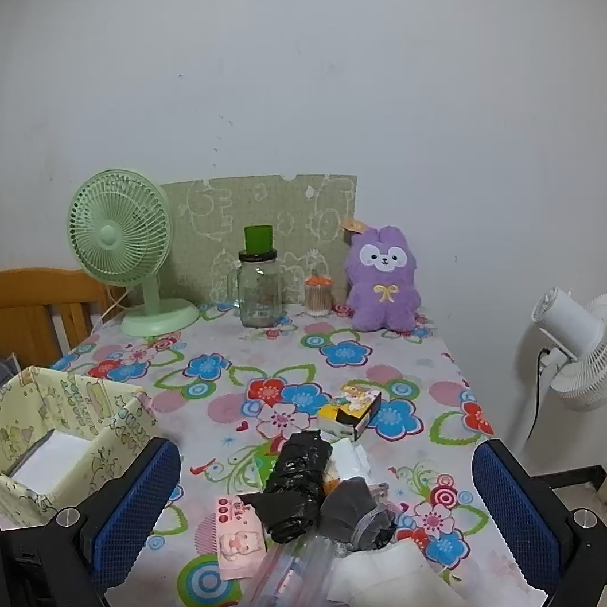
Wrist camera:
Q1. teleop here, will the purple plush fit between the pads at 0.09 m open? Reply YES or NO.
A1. NO

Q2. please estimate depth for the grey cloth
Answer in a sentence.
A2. It's 0.245 m away.

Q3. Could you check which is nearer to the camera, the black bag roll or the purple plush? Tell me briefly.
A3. Closer: the black bag roll

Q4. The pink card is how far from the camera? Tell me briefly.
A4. Looks like 0.251 m.

